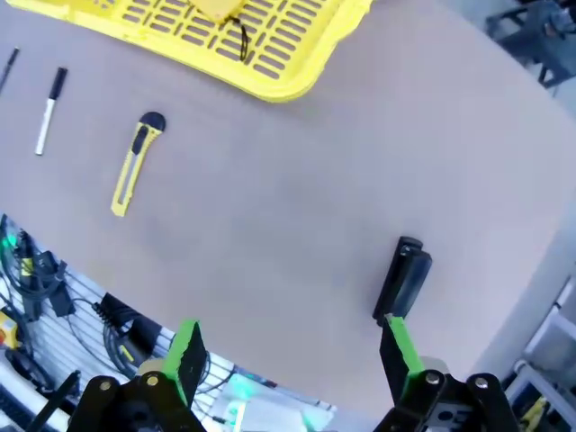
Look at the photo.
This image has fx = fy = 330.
real distance point (x=58, y=266) to the knife located at (x=134, y=161) (cm):
35.5
measured depth of point (x=458, y=314) (cm):
42.6
point (x=373, y=391)-the basket located at (x=270, y=64) closer to camera:
basket located at (x=270, y=64)
sensor-to-knife located at (x=134, y=161) distance (cm):
38.7
